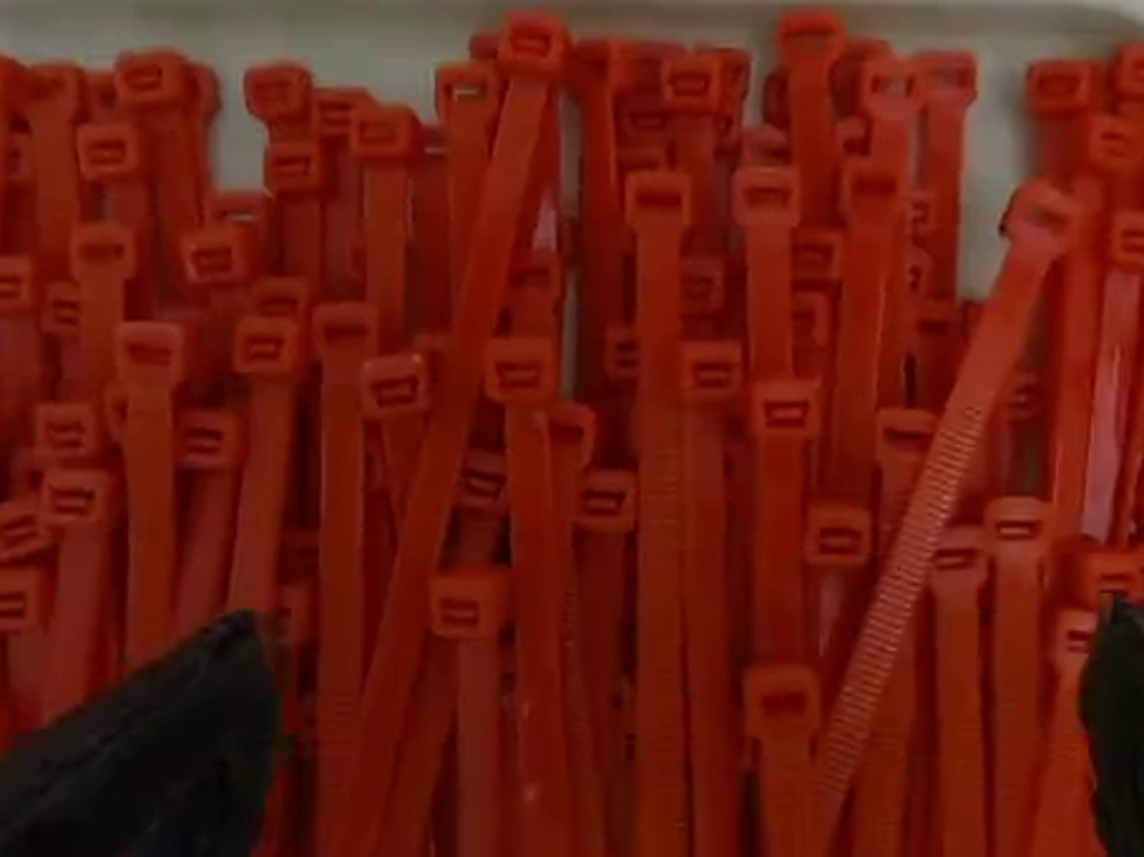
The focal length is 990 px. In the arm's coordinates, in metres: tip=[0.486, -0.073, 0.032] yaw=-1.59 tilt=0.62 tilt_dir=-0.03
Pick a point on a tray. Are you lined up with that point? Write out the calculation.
Tray: at (355, 11)
Spot straight below the gripper: (681, 603)
Error right in the image ≈ -0.050 m
Error up in the image ≈ 0.087 m
Image right, in the arm's axes = (cos(yaw), sin(yaw)) = (cos(-1.59), sin(-1.59)) = (-0.019, -1.000)
Image up, in the arm's axes = (-sin(yaw), cos(yaw)) = (1.000, -0.019)
Move = error right × image right + error up × image up = -0.050 × (-0.019, -1.000) + 0.087 × (1.000, -0.019) = (0.088, 0.048) m
Goal = tip + move = (0.486, -0.073) + (0.088, 0.048) = (0.574, -0.025) m
Distance to move = √(0.088² + 0.048²) = 0.100 m
Lined up (within 0.02 m)? 0.100 ≥ 0.02, so no
